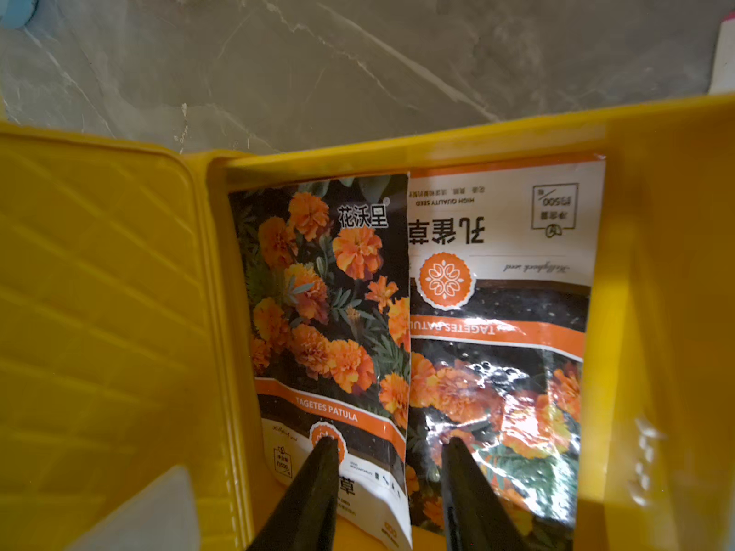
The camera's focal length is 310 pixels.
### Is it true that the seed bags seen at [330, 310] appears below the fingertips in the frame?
No

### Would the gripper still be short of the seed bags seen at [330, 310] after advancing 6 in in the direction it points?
No

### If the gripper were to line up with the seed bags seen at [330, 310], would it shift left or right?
Left

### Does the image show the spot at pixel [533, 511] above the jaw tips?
No

